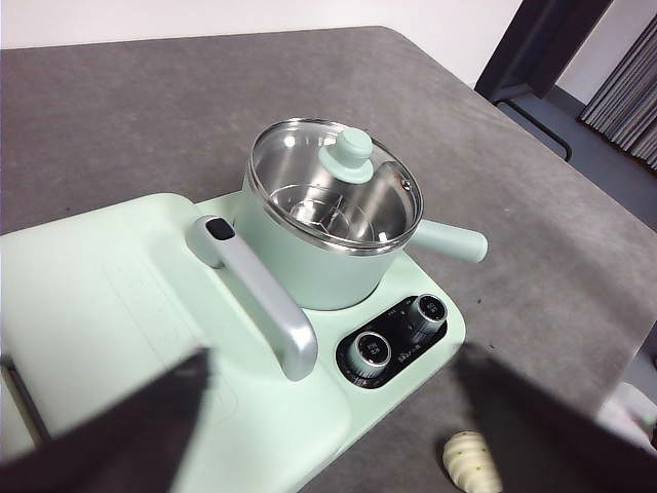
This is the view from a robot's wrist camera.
If you measured from the camera, would the swirled bun at (x=469, y=462) or pixel (x=11, y=133) be closer? Answer in a sentence. -> Of the swirled bun at (x=469, y=462) and pixel (x=11, y=133), nearest the camera position is the swirled bun at (x=469, y=462).
Pixel (x=565, y=406) is how far from the camera? Tell me briefly. -> Along the camera's viewing axis, pixel (x=565, y=406) is 87 mm out.
Depth reading at the steamer at (x=335, y=210)? Answer in a sentence. -> The camera sees the steamer at (x=335, y=210) at a depth of 424 mm.
Work out how much farther pixel (x=452, y=248) lies from the camera than pixel (x=116, y=413) does. Answer in a sentence. -> Pixel (x=452, y=248) sits deeper in the scene than pixel (x=116, y=413), by 356 mm.
please estimate depth for pixel (x=437, y=159)
Tell me briefly. -> The distance from the camera to pixel (x=437, y=159) is 766 mm.
